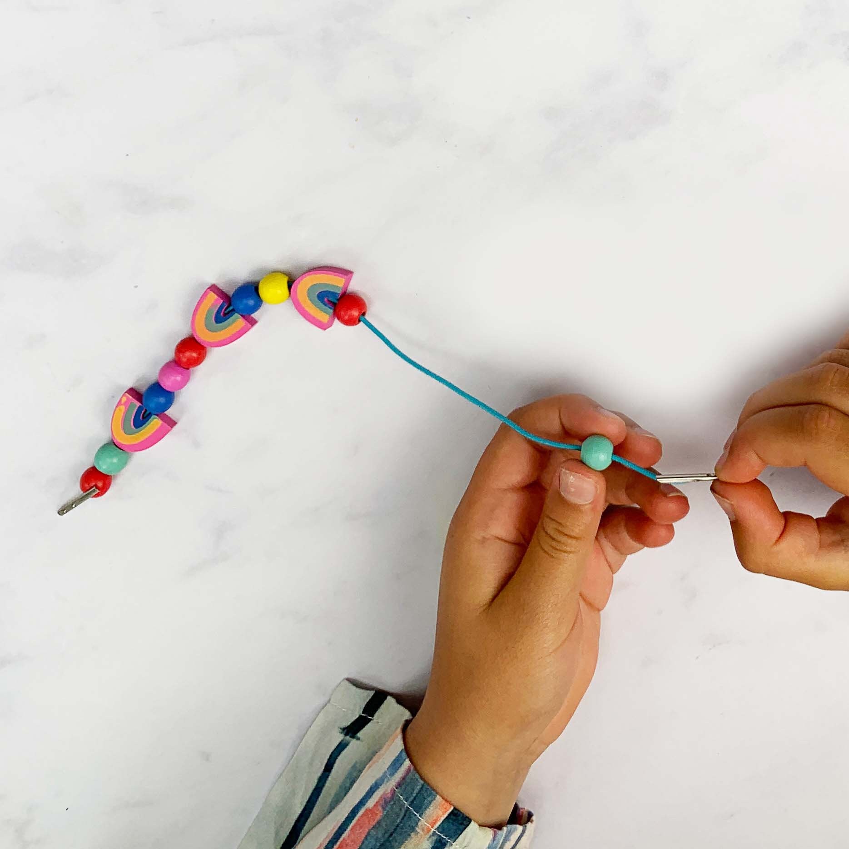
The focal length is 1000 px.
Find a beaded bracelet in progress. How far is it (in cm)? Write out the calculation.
Position in the image: (237, 322)
Edges: (125, 393), (711, 474)
Size in pixels = √((711 - 125)² + (474 - 393)²) = 592 px
Actual size ≈ 20.7 cm
Distance from the camera = focal length × actual size / size in pixels = 1000 × 20.7 / 592 = 35.0 cm
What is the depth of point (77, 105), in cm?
32.6
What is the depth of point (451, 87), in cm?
32.9
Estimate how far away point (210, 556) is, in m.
0.382
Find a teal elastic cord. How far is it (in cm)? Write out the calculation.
Position in the image: (492, 410)
Edges: (360, 321), (653, 479)
Size in pixels = √((653 - 360)² + (479 - 321)²) = 333 px
Actual size ≈ 11.3 cm
Distance from the camera = focal length × actual size / size in pixels = 1000 × 11.3 / 333 = 33.9 cm
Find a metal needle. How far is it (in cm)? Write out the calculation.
Position in the image: (685, 478)
Edges: (654, 479), (716, 476)
Size in pixels = √((716 - 654)² + (479 - 476)²) = 62 px
Actual size ≈ 2.0 cm
Distance from the camera = focal length × actual size / size in pixels = 1000 × 2.0 / 62 = 32.3 cm
